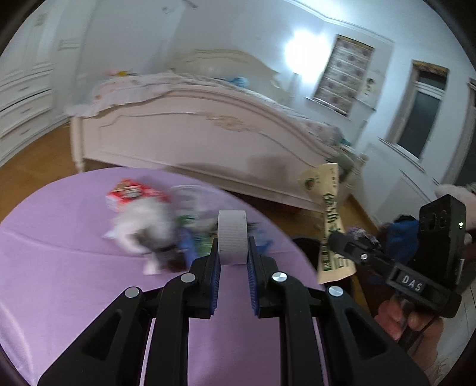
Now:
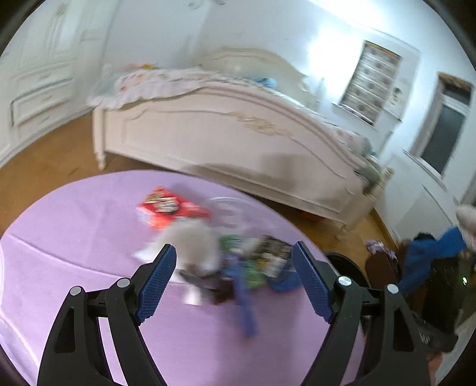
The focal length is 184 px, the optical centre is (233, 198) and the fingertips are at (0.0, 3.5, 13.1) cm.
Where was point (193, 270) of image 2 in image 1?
[149, 244]
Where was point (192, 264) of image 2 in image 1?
[148, 239]
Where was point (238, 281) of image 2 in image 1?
[190, 253]
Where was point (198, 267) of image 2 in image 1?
[154, 241]
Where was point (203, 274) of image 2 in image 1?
[158, 247]
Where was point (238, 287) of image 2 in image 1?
[190, 258]
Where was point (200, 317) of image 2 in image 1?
[157, 284]
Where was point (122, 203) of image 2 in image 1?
[96, 195]
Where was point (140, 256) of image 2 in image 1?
[110, 236]
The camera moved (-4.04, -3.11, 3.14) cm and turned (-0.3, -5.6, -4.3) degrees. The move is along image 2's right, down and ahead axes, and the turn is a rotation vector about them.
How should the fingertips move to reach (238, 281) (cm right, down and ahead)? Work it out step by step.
Match in image 1: (190, 253)
Lens distortion: too large to triangulate
Depth by eye ≈ 17.7 cm
Right of the camera ≈ 0.4 cm
Down from the camera ≈ 8.7 cm
Offset = (right, down, depth) - fingertips = (0.4, 8.7, 17.7) - (0.0, 3.5, 13.1) = (0.4, 5.2, 4.6) cm
Would the fingertips close on that exact spot? no
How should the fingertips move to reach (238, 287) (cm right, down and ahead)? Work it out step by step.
Match in image 1: (190, 258)
Lens distortion: too large to triangulate
Depth by eye ≈ 17.5 cm
Right of the camera ≈ 0.5 cm
Down from the camera ≈ 9.3 cm
Offset = (right, down, depth) - fingertips = (0.5, 9.3, 17.5) - (0.0, 3.5, 13.1) = (0.5, 5.8, 4.4) cm
Would the fingertips close on that exact spot? no
